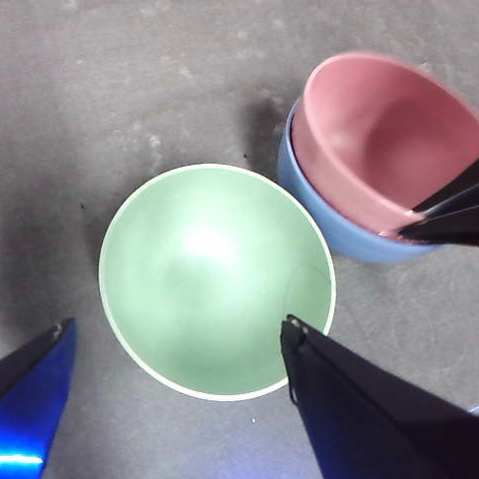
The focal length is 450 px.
Does aligning the hand with the green bowl at (x=214, y=253) involve moving right?
A) No
B) Yes
Answer: B
Do we move right or left to line up with the blue bowl at (x=348, y=239)?
A) right
B) left
Answer: A
Would moving the gripper 34 centimeters in its pointing direction leave it still before the blue bowl at (x=348, y=239)?
A) Yes
B) No
Answer: B
